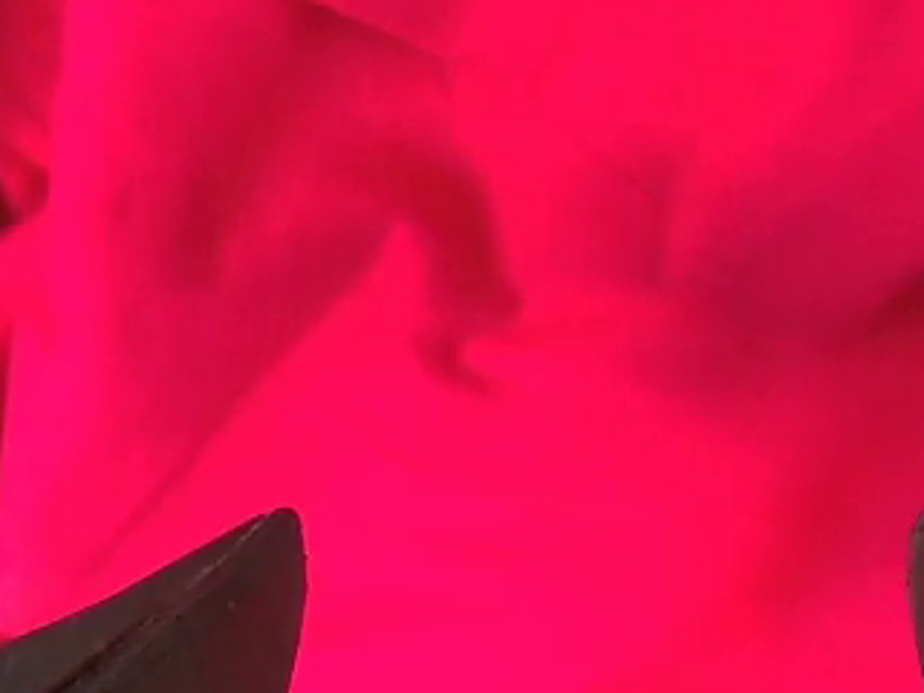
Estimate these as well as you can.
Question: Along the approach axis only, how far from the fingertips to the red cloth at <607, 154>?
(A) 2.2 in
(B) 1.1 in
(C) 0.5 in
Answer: (A)

